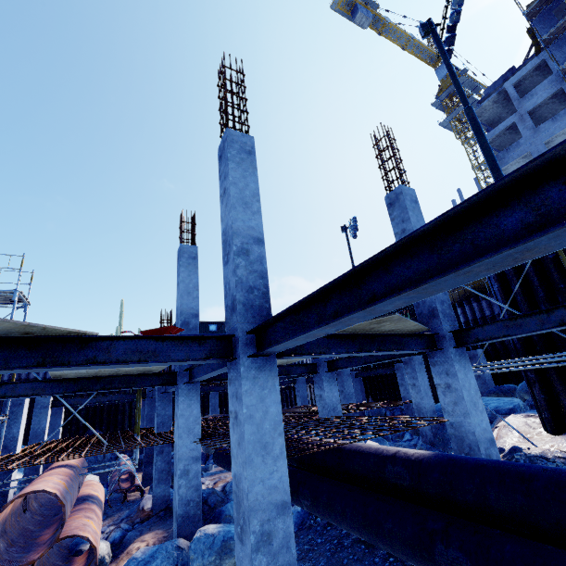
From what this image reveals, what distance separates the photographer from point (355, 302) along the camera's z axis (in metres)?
2.70

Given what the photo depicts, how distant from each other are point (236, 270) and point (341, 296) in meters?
2.42

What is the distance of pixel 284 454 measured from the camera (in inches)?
164

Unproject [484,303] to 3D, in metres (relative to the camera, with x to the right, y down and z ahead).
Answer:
(11.97, 1.21, 17.79)

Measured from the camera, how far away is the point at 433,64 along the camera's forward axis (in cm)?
5274

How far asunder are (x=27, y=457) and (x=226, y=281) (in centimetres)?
873

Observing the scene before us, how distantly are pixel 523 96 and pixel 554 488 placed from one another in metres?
41.3

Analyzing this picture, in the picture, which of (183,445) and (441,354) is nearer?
(441,354)

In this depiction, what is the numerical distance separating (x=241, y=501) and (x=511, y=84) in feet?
146

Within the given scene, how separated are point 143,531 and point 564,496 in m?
12.3

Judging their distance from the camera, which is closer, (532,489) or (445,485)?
(532,489)

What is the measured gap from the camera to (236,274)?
484 centimetres

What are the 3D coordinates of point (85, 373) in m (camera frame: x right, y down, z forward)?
(-4.71, 2.16, 6.99)

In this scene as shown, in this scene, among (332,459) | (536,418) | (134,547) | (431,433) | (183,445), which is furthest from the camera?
(431,433)

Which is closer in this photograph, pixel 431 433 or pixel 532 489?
pixel 532 489

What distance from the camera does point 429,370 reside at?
2066 centimetres

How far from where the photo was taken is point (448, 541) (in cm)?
358

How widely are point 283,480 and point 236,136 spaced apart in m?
6.05

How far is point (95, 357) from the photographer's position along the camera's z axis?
3.76 metres

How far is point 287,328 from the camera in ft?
12.3

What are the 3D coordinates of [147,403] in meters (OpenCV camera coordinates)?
(-7.58, 6.72, 16.42)

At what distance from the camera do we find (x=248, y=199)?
5.54m

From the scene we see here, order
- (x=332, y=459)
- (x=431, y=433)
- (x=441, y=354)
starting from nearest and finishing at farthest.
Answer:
1. (x=332, y=459)
2. (x=441, y=354)
3. (x=431, y=433)
